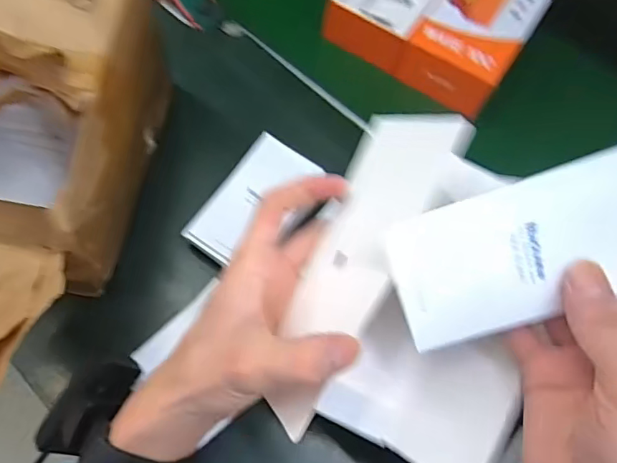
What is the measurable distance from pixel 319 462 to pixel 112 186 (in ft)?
0.902

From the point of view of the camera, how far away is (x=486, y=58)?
1.746 ft

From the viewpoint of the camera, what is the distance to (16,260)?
31.3 centimetres

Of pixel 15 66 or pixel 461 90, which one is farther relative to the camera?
pixel 461 90

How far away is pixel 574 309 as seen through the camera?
24.1 centimetres

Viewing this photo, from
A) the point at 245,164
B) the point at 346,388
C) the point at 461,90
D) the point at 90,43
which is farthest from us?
the point at 461,90

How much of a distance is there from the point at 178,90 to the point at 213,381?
1.215 feet

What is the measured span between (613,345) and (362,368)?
0.444ft

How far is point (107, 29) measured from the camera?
36.8 cm

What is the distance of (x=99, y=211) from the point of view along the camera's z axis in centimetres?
36.8

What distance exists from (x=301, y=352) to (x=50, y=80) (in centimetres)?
25.6

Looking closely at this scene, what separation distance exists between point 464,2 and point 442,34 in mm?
61

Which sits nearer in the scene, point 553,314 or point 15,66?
point 553,314

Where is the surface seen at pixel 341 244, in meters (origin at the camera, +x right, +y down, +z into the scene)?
(0.017, 0.007, 0.293)

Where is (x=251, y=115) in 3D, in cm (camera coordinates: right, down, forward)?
(-6.1, -12.2, 53.7)

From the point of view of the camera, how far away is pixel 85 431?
0.949 ft

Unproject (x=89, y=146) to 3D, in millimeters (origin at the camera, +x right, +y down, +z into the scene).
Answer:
(-150, -58, 341)

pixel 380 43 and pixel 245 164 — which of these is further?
pixel 380 43

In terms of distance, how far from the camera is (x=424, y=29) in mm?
541

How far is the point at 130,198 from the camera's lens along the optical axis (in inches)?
17.72

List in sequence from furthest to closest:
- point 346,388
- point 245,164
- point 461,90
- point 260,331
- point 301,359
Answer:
point 461,90 > point 245,164 > point 346,388 > point 260,331 > point 301,359

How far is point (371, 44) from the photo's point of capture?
0.563 m

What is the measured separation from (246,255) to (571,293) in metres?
0.157
